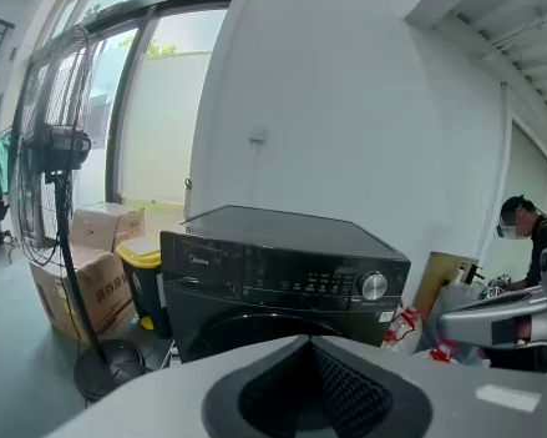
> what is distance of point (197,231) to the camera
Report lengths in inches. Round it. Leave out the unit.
16
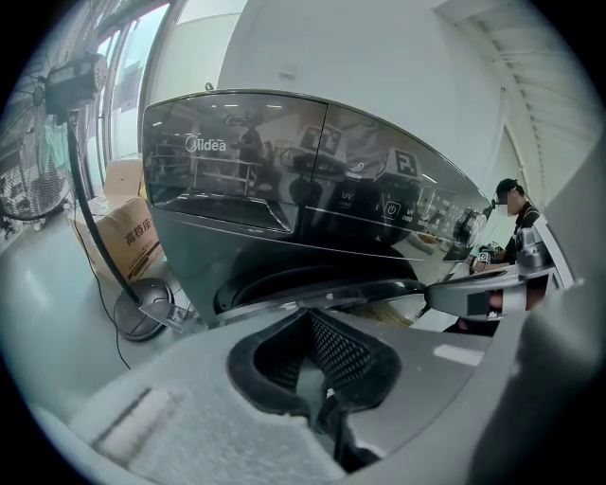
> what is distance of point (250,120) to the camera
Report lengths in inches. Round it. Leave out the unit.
4
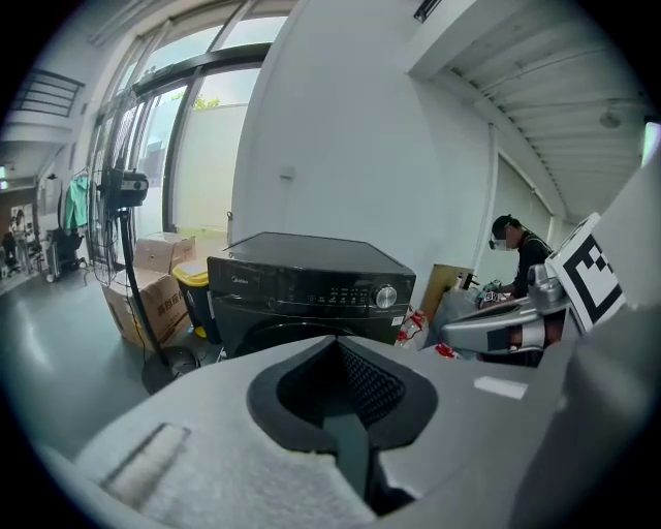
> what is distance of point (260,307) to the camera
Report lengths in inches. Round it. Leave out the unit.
15
